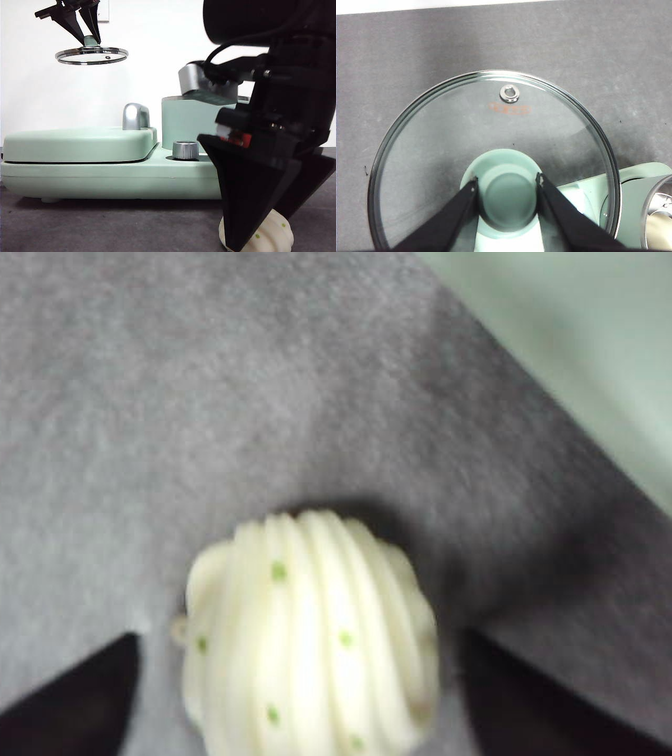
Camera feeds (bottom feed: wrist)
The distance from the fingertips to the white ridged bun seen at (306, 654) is 2 cm.
